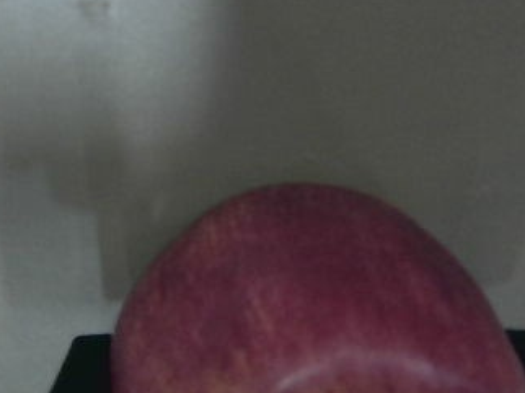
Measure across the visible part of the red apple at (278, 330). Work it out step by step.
Physical span ~ 6.7 cm
Edge pixels: (116, 330), (502, 330)
Apparent span = 502 - 116 = 386 px
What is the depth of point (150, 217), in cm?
16.3
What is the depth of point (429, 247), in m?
0.146
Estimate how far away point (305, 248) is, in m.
0.128
